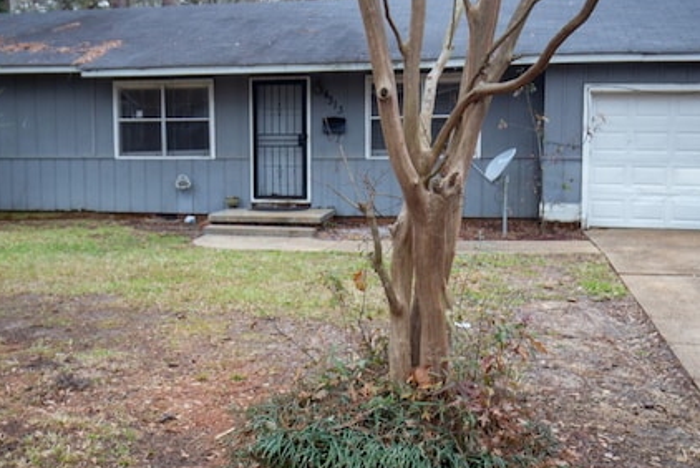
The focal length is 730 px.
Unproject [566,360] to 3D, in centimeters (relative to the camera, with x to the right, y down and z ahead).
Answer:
(133, 78, 459)

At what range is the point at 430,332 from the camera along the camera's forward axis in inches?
126

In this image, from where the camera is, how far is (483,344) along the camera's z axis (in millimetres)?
3434

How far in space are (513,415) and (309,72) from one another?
805 cm

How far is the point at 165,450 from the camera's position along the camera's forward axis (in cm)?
330

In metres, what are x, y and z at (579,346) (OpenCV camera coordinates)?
(1.52, 0.74, 4.93)

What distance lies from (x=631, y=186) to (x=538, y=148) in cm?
133

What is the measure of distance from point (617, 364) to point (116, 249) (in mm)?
6155

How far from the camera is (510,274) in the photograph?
23.8ft

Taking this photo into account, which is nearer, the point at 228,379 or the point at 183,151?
the point at 228,379

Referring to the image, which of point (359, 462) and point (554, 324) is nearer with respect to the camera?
point (359, 462)

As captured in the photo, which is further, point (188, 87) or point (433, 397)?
point (188, 87)

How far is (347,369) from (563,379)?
1.51 metres

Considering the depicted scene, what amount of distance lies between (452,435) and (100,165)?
981cm

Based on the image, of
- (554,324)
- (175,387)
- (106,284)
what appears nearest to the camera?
(175,387)

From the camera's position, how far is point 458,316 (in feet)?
11.4

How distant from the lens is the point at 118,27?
12919mm

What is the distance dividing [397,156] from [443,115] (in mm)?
7635

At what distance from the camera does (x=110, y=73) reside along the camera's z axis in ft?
35.0

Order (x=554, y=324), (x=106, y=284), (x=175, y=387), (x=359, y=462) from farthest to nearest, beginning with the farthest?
(x=106, y=284) > (x=554, y=324) > (x=175, y=387) > (x=359, y=462)

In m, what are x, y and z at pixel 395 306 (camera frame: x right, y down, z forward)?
(0.20, 0.31, 3.20)

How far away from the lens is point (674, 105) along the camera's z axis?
987 cm

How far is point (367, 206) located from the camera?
10.1 feet
